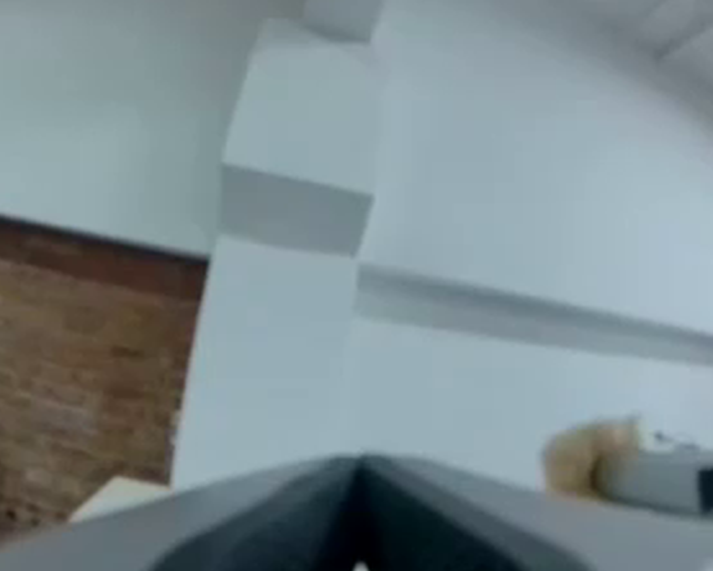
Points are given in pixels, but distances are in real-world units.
Measured point to point, the spot at pixel (523, 464) and the spot at pixel (310, 24) are 1721 millimeters apart.
The spot at pixel (155, 196) appears at a camera distance of 1069 millimeters.
From where the picture was taken, the spot at pixel (155, 343) is about 1141 millimeters away.
